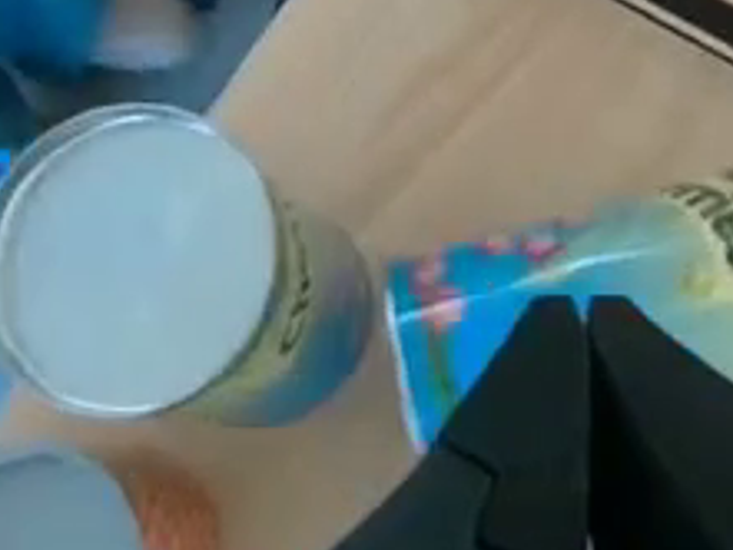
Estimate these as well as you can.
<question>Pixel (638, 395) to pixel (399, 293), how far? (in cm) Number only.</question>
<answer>17.8</answer>
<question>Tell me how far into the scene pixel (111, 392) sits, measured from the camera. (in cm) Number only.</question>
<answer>23.2</answer>
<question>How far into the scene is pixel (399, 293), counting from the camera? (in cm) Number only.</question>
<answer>26.0</answer>
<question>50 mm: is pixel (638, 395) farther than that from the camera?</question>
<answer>Yes</answer>
